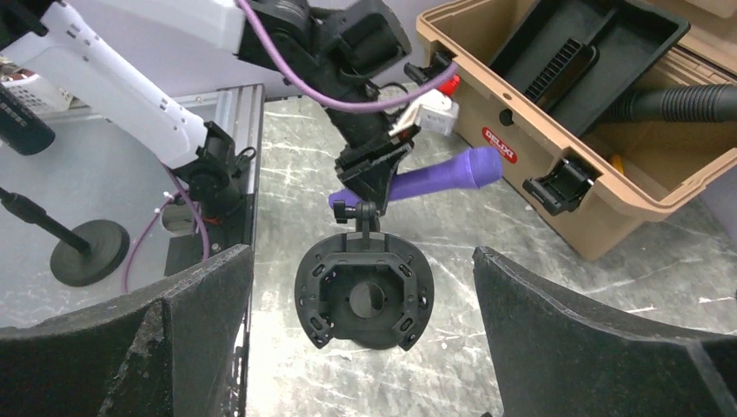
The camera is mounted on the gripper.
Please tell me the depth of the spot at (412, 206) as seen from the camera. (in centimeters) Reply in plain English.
Roughly 60.8 cm.
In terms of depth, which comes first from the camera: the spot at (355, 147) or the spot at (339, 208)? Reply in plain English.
It looks like the spot at (339, 208) is nearer.
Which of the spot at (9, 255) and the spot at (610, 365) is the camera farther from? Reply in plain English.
The spot at (9, 255) is deeper.
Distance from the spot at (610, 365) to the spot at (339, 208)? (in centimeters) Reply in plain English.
Straight line: 24.6 cm.
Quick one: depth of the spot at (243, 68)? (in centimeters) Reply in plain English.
75.8 cm or so.
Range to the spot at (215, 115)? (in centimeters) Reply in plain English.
Depth: 74.3 cm.
